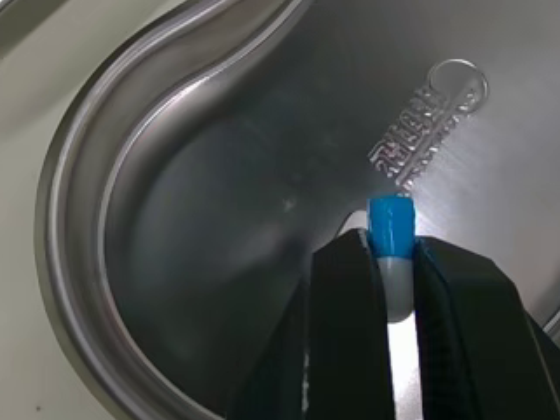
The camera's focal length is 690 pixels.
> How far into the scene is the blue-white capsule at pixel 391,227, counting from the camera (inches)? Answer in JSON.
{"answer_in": 4.1}
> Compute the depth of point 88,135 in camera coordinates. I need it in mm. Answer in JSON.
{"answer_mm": 133}
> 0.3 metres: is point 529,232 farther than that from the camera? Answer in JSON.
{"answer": false}
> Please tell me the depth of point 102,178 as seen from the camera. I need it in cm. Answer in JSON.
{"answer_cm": 13.8}
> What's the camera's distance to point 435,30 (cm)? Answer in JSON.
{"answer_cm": 16.2}
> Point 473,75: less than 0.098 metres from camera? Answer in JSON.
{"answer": false}
